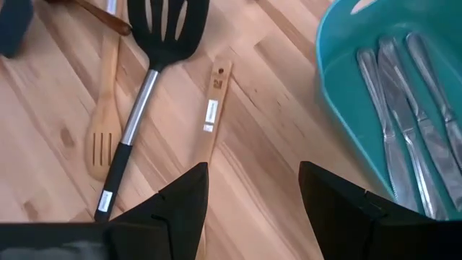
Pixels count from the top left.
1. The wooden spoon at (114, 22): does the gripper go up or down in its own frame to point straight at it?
up
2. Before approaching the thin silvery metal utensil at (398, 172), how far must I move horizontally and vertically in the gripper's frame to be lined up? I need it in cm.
18.0 right, then 8.4 down
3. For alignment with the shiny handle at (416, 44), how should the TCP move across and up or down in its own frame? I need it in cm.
20.7 right, then 5.6 up
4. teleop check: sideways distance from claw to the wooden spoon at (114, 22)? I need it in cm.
18.0 left
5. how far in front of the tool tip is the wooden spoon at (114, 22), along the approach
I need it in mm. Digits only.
260
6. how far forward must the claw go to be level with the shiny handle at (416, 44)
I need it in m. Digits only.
0.201
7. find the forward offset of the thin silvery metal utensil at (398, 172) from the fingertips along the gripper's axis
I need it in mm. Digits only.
139
